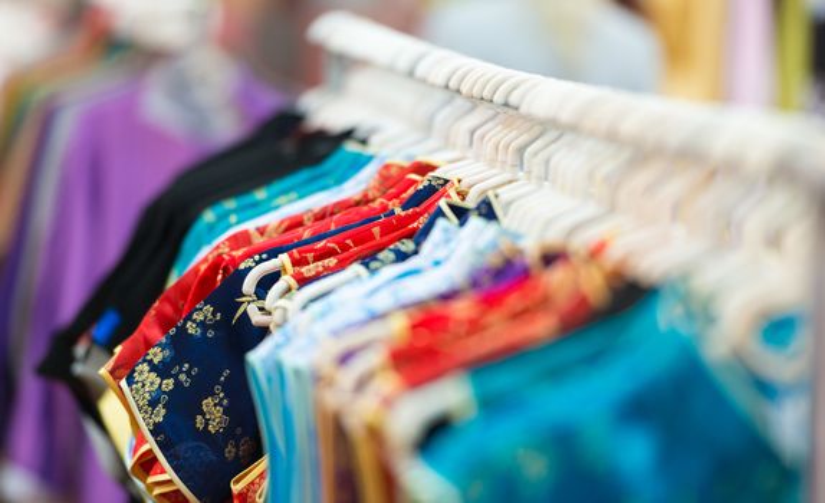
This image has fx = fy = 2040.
Need depth of the teal garment at pixel (266, 201) from the camera.
=> 1.87m
